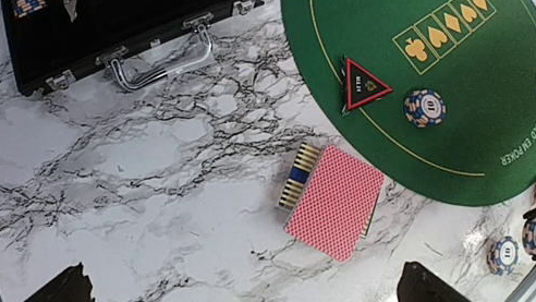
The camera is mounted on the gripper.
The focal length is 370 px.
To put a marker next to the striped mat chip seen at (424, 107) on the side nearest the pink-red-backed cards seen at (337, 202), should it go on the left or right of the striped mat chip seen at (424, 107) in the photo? left
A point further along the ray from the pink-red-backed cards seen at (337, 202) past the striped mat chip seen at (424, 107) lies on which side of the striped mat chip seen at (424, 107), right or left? right
